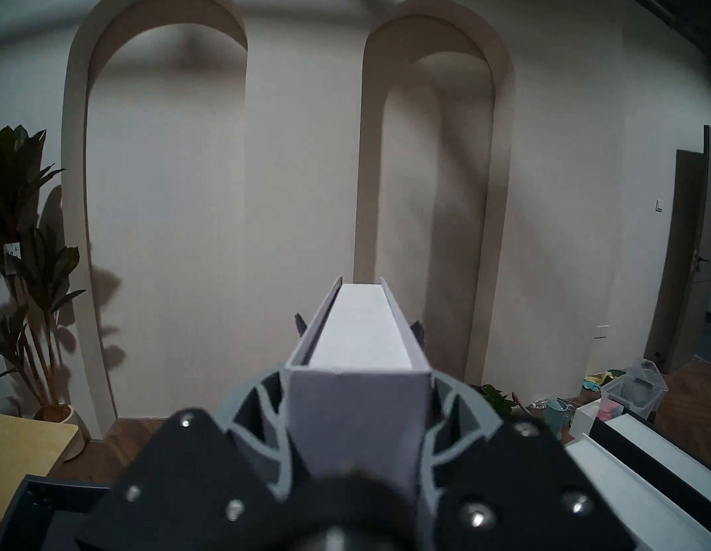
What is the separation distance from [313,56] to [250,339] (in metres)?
1.28

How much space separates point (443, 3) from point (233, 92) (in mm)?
1087

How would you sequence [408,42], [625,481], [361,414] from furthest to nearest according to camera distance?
[408,42]
[625,481]
[361,414]

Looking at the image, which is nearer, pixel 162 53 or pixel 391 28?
pixel 162 53

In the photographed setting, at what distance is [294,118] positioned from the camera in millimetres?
1319

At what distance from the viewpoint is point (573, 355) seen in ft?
6.38

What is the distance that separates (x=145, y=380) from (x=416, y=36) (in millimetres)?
2301

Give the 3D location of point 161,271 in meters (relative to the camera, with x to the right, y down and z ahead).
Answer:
(-0.954, -0.017, 1.522)

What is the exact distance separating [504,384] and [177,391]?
187.4 centimetres

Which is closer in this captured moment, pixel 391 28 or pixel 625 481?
pixel 625 481

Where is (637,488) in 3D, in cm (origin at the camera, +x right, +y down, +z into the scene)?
(19.5, 14.8, 17.5)

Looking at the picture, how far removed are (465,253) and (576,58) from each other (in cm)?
126.6

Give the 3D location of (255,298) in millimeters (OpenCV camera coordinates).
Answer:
(-456, 105, 1455)

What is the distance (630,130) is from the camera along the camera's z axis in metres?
1.91

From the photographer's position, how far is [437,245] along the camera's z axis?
1.79 meters

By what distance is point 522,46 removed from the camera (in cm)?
144.4

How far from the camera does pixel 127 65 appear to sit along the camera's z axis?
4.187 ft

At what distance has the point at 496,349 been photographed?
179.4 cm

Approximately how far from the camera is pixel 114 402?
5.286 feet

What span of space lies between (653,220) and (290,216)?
267.6 centimetres

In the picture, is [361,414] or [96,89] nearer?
[361,414]

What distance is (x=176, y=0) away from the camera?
1245mm

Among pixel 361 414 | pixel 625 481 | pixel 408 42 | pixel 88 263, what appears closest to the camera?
pixel 361 414
